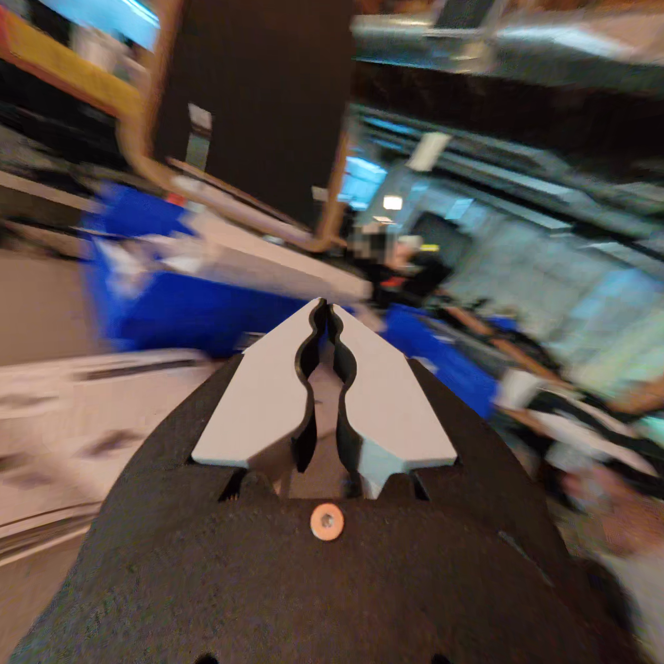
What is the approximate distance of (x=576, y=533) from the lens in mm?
310

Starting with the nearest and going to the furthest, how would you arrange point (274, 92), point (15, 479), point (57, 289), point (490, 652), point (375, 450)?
1. point (490, 652)
2. point (375, 450)
3. point (15, 479)
4. point (57, 289)
5. point (274, 92)

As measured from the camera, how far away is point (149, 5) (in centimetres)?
456.1

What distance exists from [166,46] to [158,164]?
12.9 centimetres

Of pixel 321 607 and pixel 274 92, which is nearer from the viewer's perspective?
pixel 321 607

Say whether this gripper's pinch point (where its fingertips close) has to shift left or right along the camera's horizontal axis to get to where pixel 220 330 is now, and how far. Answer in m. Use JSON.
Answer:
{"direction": "left", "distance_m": 0.119}

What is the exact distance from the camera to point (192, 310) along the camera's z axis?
25.9cm

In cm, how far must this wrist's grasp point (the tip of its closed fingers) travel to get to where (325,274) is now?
20.2

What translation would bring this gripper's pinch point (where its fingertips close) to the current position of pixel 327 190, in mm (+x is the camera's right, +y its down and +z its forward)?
(-9, -248, 363)

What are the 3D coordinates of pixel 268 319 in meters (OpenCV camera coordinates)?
(-0.074, -0.015, 0.325)

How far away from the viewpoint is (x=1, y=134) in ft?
6.798

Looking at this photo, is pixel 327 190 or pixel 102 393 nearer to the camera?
pixel 102 393

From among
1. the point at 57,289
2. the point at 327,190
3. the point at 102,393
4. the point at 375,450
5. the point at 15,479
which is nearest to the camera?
the point at 375,450

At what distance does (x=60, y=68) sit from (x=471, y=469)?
70.85 inches

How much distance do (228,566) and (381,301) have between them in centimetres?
279.8

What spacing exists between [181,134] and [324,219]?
250mm

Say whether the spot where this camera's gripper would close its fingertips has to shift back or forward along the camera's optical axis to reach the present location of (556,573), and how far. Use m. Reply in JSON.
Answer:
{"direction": "back", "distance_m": 0.105}

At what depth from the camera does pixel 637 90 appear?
77.02 inches

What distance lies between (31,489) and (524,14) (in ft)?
11.810

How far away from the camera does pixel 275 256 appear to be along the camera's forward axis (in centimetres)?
29.5

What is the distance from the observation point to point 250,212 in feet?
1.361

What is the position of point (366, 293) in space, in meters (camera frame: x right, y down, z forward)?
(0.050, -0.056, 0.402)

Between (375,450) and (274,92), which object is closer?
(375,450)

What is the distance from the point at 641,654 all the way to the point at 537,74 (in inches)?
137.22

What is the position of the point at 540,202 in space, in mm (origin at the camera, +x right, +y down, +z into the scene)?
(3492, -2170, 4668)

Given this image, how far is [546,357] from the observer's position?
1.504 m

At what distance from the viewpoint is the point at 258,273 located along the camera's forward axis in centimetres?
27.4
